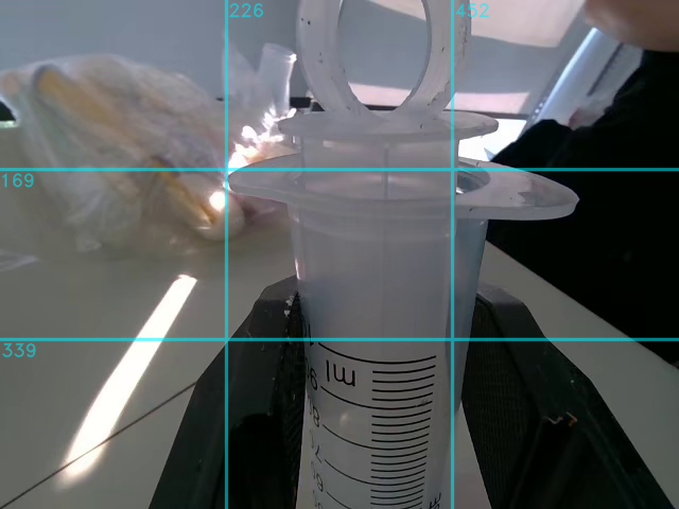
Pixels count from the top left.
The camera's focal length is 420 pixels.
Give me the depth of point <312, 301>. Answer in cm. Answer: 7.9 centimetres.
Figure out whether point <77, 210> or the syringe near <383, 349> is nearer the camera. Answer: The syringe near <383, 349>.
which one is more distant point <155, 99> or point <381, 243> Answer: Point <155, 99>.
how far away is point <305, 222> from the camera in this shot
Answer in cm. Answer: 7.3 centimetres.
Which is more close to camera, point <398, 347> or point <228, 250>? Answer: Point <398, 347>.
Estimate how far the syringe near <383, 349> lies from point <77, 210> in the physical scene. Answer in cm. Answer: 36.0 centimetres.
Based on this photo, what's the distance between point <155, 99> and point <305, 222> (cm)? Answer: 46.2 centimetres.
